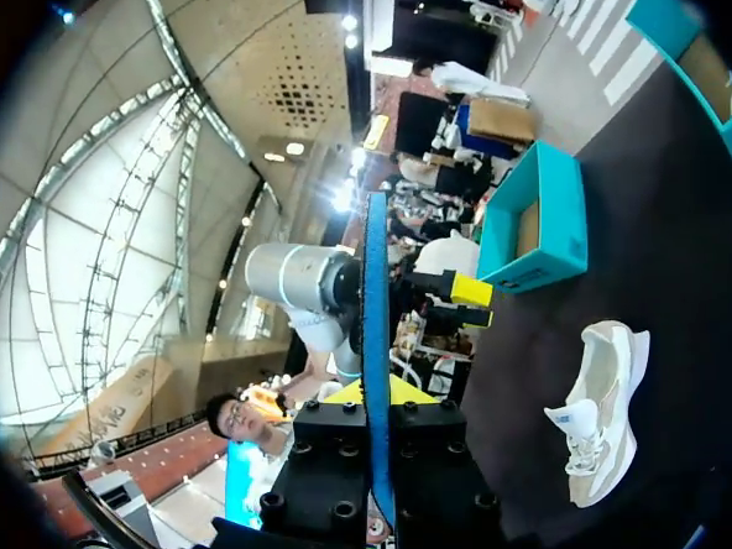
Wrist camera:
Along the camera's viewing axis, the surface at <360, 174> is 630.7cm out.
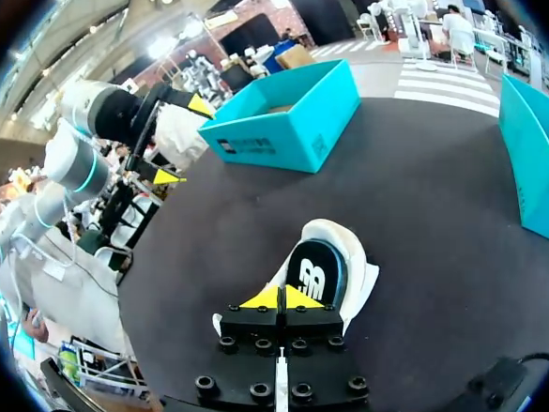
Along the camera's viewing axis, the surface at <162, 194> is 230.0cm out.
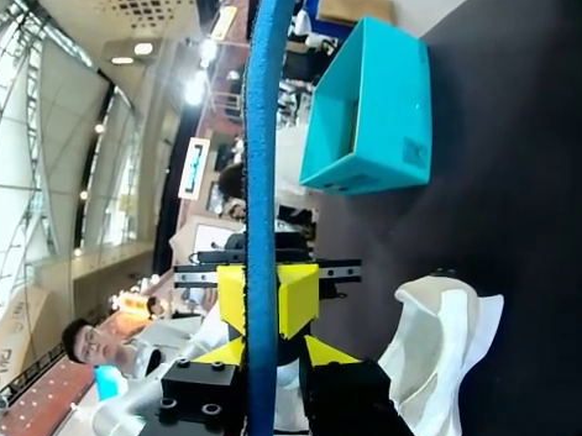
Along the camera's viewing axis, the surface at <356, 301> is 54.6cm out.
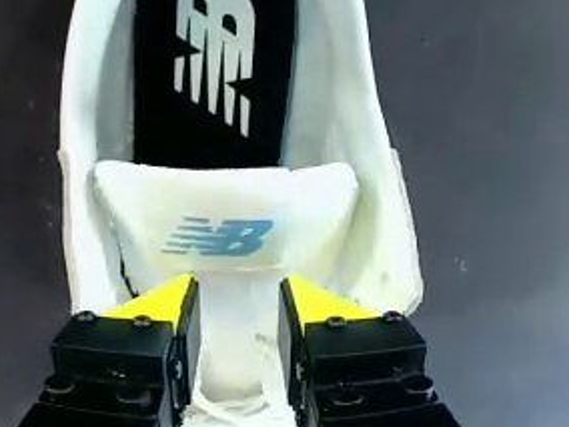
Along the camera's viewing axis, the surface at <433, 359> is 28.6cm out.
